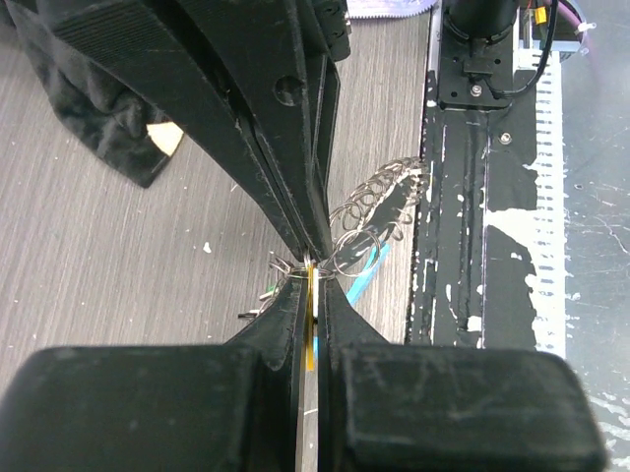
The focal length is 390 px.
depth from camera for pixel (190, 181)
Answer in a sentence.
From where the picture was taken, pixel (190, 181) is about 38.9 centimeters away.
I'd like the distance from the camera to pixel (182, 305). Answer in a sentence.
The camera is separated from pixel (182, 305) by 35.9 centimeters.
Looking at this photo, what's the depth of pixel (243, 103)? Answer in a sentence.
From the lens, pixel (243, 103) is about 11.5 centimeters away.
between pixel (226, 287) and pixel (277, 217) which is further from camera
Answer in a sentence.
Of pixel (226, 287) and pixel (277, 217), the camera is farther from pixel (226, 287).
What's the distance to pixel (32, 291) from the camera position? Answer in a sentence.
The depth of pixel (32, 291) is 37.6 centimeters.
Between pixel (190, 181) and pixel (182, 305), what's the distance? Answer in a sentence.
The estimated distance from pixel (182, 305) to pixel (190, 181) is 12.4 centimeters.
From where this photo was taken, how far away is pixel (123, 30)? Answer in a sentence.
Along the camera's viewing axis, pixel (123, 30) is 8.2 centimeters out.
